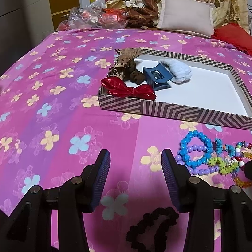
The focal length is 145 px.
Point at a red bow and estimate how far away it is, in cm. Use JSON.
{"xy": [128, 90], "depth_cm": 26.4}
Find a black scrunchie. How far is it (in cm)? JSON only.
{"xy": [150, 233], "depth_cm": 13.3}
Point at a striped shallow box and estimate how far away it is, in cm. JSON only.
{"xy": [174, 110], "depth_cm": 23.8}
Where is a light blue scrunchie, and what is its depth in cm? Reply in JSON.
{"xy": [177, 70], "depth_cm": 31.6}
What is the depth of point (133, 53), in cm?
34.5
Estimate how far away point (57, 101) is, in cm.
29.1
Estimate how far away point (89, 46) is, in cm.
51.4
